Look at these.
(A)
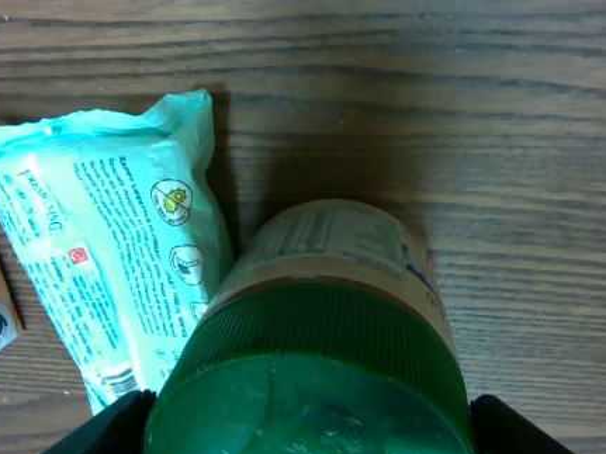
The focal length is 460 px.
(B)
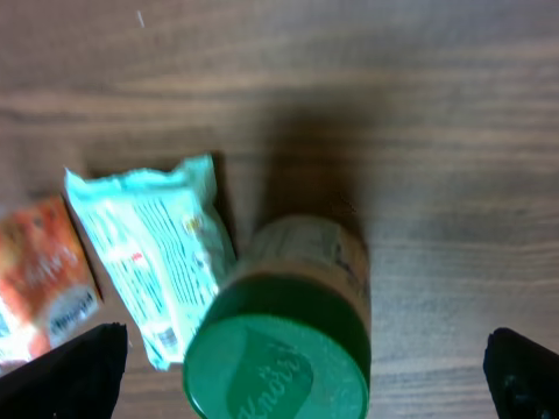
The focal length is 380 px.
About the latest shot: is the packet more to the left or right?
left
